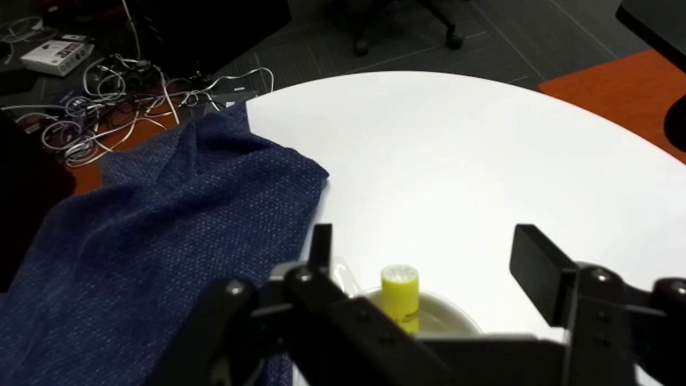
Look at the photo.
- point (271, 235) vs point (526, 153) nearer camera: point (271, 235)
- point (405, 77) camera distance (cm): 42.4
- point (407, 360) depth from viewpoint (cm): 7.8
